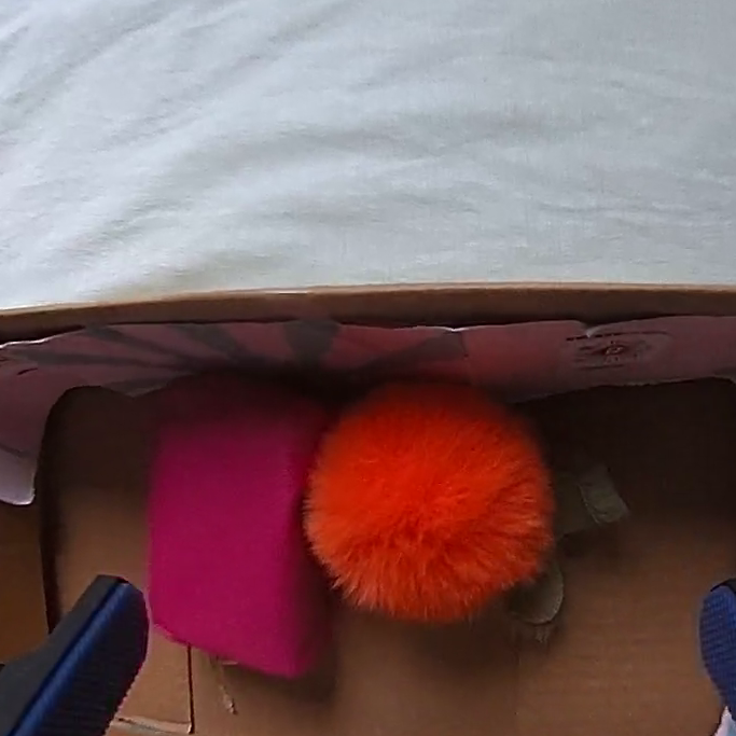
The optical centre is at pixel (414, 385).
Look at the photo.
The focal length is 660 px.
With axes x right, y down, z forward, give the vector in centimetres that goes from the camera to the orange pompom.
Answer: [0.4, 2.7, 17.3]
